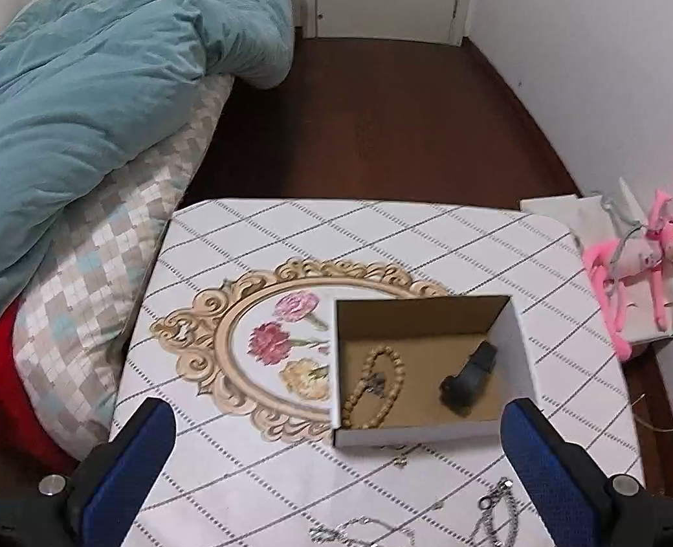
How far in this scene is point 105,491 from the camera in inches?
2.55

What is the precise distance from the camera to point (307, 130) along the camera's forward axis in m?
1.380

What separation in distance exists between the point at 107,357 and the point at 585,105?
140.0cm

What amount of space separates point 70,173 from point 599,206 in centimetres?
112.1

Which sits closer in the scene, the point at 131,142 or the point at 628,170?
the point at 131,142

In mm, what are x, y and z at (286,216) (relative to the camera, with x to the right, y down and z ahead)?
(-65, -74, 510)

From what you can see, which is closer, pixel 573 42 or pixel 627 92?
pixel 627 92

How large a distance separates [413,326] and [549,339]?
17.2cm

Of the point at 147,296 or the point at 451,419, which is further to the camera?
the point at 147,296

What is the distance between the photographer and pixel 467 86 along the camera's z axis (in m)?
1.681

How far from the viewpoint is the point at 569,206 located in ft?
2.844

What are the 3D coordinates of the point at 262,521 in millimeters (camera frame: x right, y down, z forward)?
(-65, 216, 294)

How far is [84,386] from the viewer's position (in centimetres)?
35.6

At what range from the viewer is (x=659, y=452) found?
682mm

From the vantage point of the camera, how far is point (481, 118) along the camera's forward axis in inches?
58.98

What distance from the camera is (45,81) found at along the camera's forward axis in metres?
0.418

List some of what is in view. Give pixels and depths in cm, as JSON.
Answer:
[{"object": "rumpled blue quilt", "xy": [28, 136], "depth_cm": 34.8}, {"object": "bed", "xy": [119, 246], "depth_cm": 45.2}]

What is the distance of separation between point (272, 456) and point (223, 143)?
123.0cm
